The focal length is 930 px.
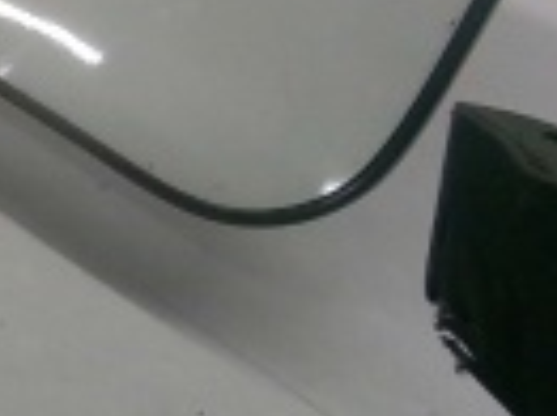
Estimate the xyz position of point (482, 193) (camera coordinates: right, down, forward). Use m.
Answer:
(0.019, -0.002, 0.100)

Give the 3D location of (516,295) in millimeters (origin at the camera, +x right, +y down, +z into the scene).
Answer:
(21, 8, 97)

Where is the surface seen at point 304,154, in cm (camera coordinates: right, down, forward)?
(0.4, -1.0, 17.0)

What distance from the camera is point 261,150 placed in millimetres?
171

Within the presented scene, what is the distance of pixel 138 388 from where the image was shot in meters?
0.177

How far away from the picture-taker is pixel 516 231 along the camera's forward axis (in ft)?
0.313

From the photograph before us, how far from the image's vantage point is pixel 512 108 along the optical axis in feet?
0.863

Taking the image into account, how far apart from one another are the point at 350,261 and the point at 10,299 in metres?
0.075

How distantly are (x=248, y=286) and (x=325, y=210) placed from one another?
0.123 feet

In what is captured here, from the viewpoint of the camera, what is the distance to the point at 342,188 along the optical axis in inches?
6.66

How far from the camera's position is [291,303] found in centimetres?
20.1

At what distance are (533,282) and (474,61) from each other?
0.186 metres

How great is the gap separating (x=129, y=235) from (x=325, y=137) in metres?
0.053

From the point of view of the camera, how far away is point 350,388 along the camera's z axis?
192mm

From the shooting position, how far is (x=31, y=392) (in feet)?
0.558

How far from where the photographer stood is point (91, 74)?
0.175m
